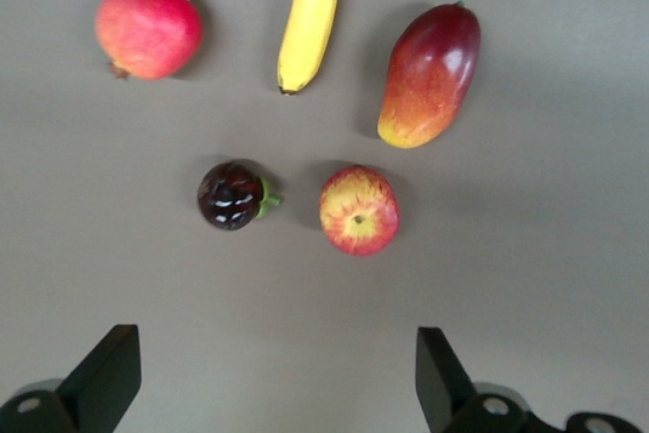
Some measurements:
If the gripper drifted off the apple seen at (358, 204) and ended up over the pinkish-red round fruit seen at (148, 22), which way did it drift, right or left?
left

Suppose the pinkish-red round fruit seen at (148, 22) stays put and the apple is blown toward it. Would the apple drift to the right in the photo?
no

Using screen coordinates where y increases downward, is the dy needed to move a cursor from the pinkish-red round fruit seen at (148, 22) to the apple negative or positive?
positive

